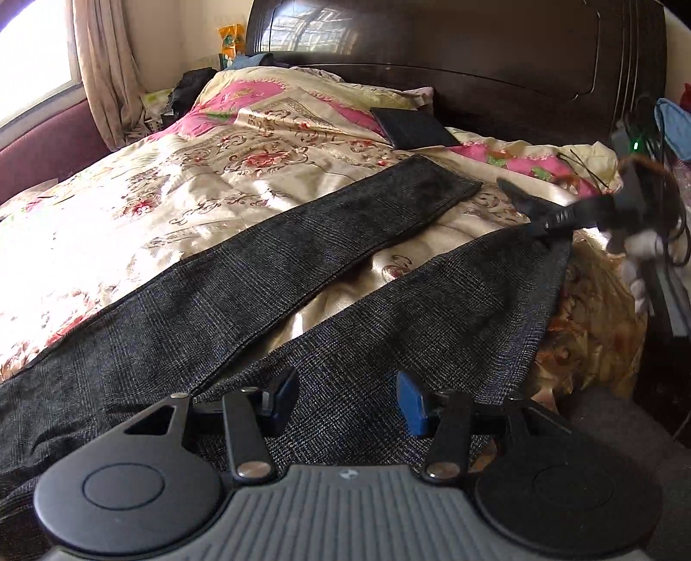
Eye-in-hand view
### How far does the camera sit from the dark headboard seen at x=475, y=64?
26 inches

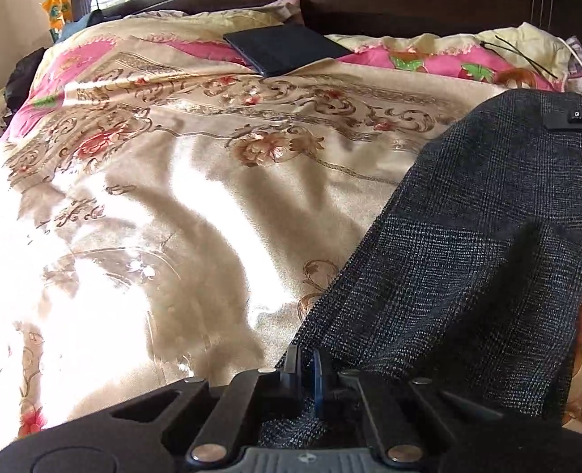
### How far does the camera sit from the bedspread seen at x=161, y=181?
13 inches

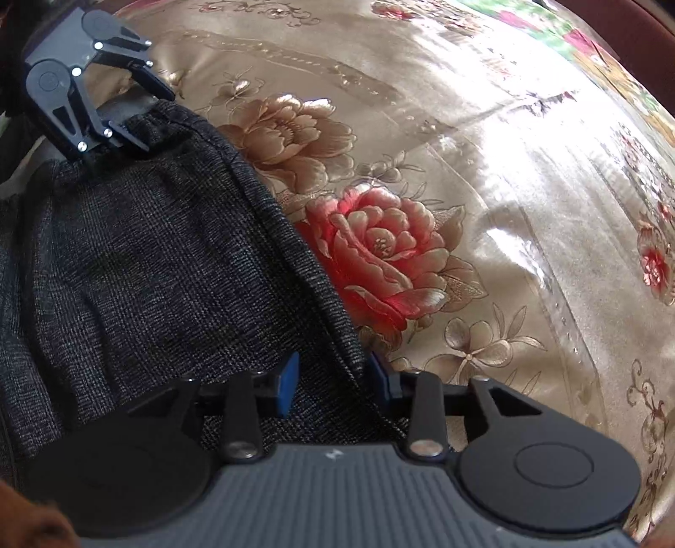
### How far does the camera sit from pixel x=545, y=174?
7 inches

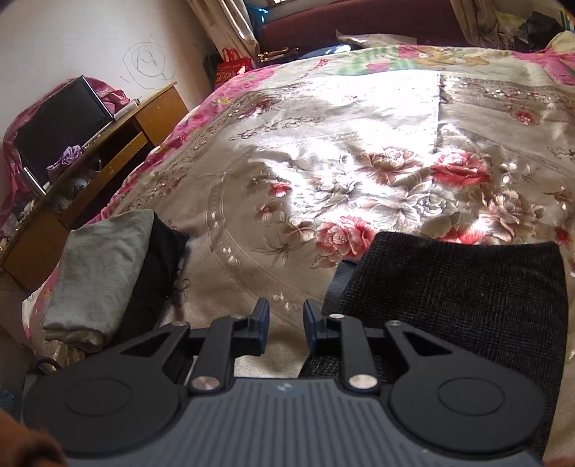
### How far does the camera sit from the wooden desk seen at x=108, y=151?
44 inches

